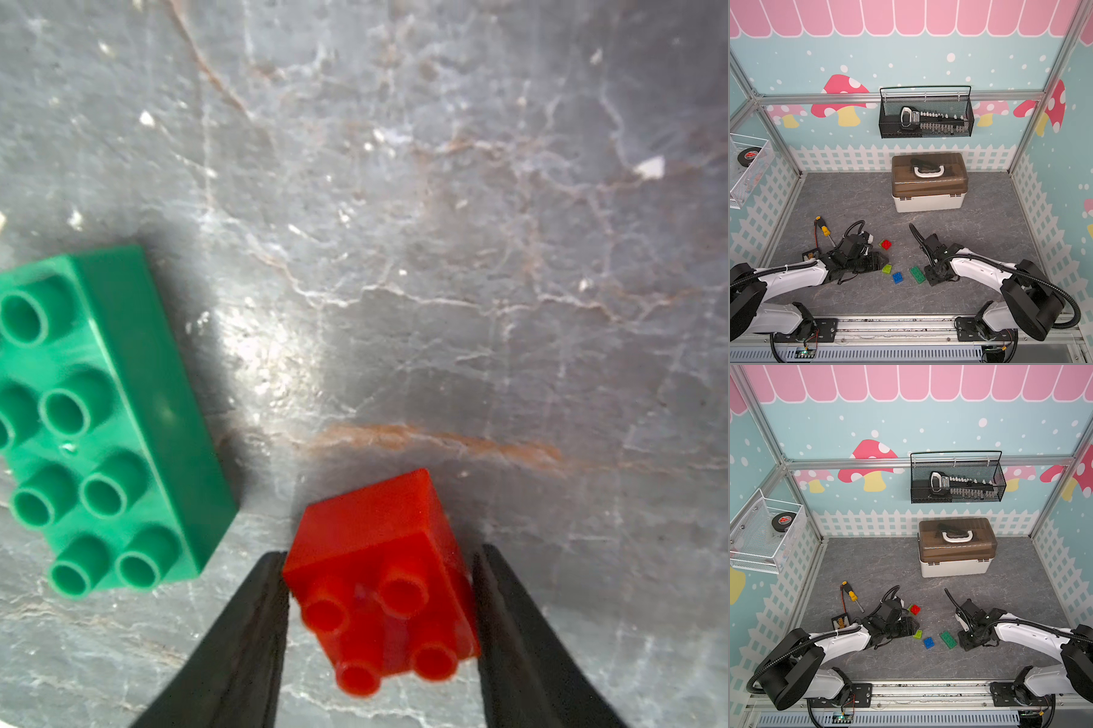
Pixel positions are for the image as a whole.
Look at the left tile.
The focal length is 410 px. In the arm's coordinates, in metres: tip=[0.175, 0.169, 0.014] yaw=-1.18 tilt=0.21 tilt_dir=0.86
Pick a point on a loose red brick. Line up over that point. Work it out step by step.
Loose red brick: at (380, 598)
Where the gripper would land: (379, 587)
Gap right in the image ≈ 0.002 m
Gap up in the image ≈ 0.013 m (measured parallel to the ground, though from here the point appears below the landing spot)
Image right, in the arm's axes = (cos(yaw), sin(yaw)) = (cos(-1.18), sin(-1.18)) = (0.381, -0.925)
Image up, in the arm's axes = (-sin(yaw), cos(yaw)) = (0.925, 0.381)
Move = gap right × image right + gap up × image up = 0.002 × (0.381, -0.925) + 0.013 × (0.925, 0.381) = (0.013, 0.003) m
Goal = tip + move = (0.175, 0.169) + (0.013, 0.003) = (0.188, 0.172) m
Length of the move = √(0.013² + 0.003²) = 0.013 m
Lined up already (within 0.02 m)? 0.013 < 0.02, so yes
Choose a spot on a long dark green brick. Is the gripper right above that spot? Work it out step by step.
Long dark green brick: at (81, 415)
Where the gripper would land: (379, 587)
Gap right in the image ≈ -0.054 m
Gap up in the image ≈ 0.043 m
Image right, in the arm's axes = (cos(yaw), sin(yaw)) = (cos(-1.18), sin(-1.18)) = (0.381, -0.925)
Image up, in the arm's axes = (-sin(yaw), cos(yaw)) = (0.925, 0.381)
Move = gap right × image right + gap up × image up = -0.054 × (0.381, -0.925) + 0.043 × (0.925, 0.381) = (0.019, 0.066) m
Goal = tip + move = (0.175, 0.169) + (0.019, 0.066) = (0.194, 0.235) m
Length of the move = √(0.019² + 0.066²) = 0.069 m
Lined up (within 0.02 m)? 0.069 ≥ 0.02, so no
